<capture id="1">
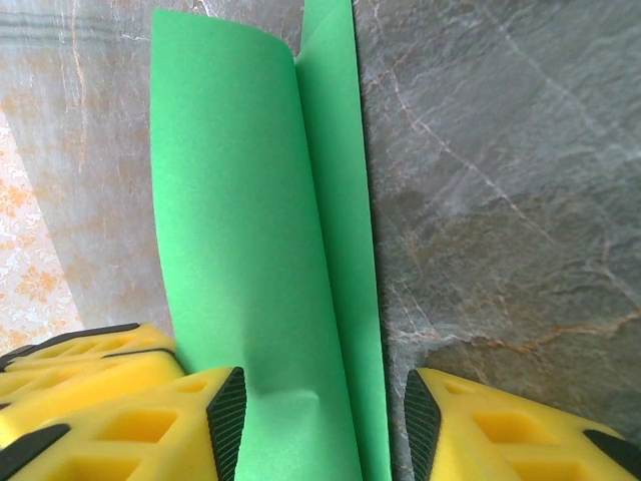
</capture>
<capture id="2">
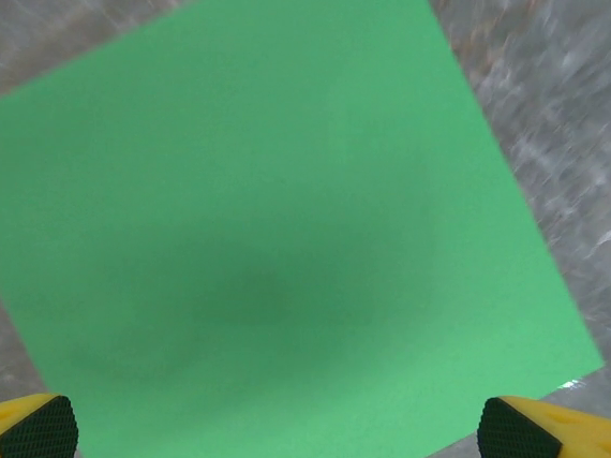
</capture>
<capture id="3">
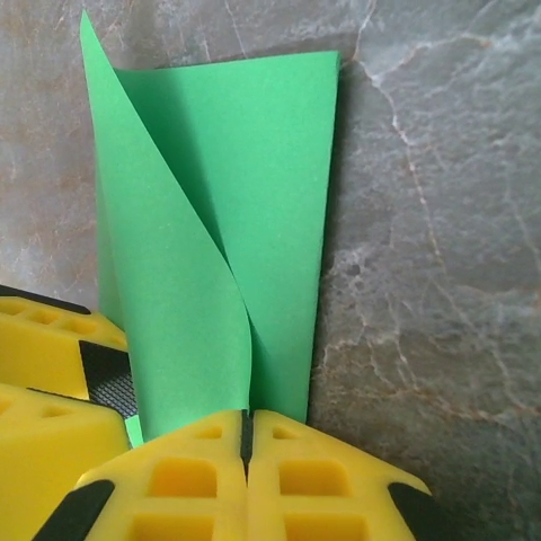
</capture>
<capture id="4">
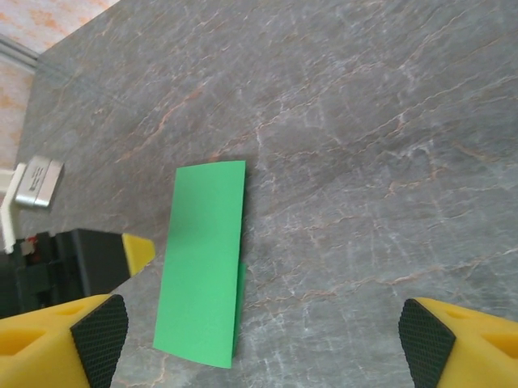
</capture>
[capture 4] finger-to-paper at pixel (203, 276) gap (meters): 0.23
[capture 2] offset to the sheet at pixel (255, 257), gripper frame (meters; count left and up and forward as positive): +0.01, +0.00, +0.07
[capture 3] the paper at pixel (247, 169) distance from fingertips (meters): 0.05
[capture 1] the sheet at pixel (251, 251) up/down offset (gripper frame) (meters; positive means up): +0.03
